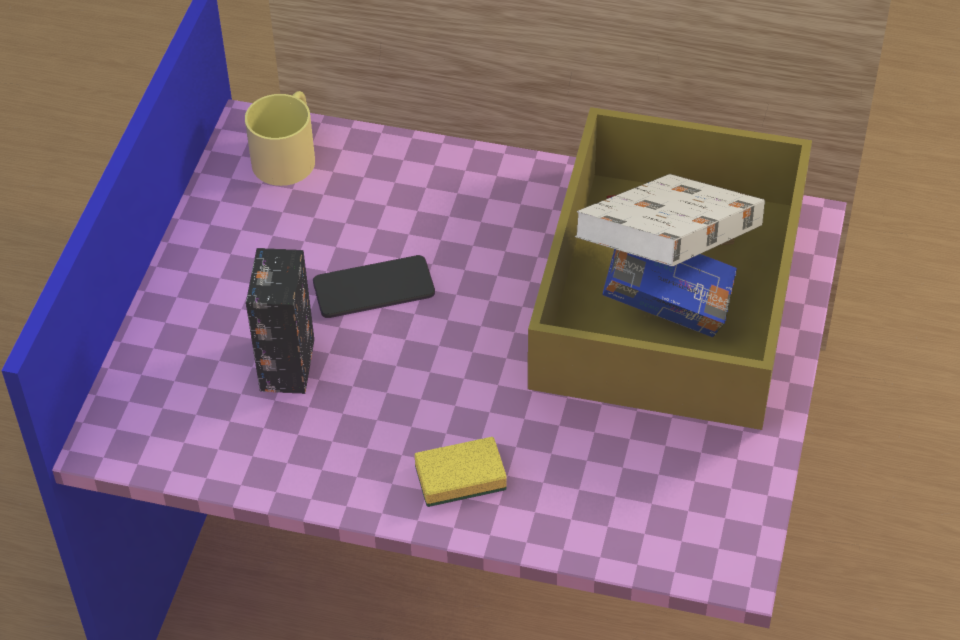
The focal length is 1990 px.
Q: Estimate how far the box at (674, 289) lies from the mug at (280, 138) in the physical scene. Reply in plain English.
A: Straight line: 1.9 feet.
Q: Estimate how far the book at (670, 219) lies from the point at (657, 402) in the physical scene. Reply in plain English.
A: Straight line: 0.8 feet.
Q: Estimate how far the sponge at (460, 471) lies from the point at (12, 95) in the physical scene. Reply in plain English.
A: Straight line: 5.7 feet.
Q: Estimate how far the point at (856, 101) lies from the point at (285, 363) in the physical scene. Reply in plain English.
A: Straight line: 3.2 feet.
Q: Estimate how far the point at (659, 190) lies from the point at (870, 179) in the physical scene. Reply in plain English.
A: Straight line: 3.7 feet.
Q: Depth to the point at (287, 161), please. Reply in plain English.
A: Its depth is about 9.0 feet.
